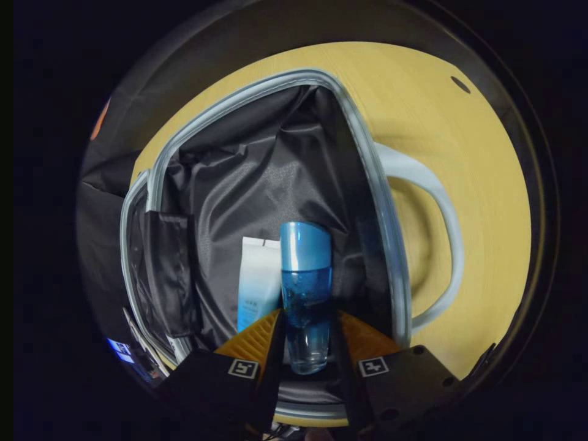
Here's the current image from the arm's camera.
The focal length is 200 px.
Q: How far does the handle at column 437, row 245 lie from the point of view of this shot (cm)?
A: 19.9 cm
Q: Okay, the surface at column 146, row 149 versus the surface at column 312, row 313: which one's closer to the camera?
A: the surface at column 312, row 313
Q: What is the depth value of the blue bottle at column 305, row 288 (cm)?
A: 12.5 cm
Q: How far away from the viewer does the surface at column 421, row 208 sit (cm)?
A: 21.0 cm
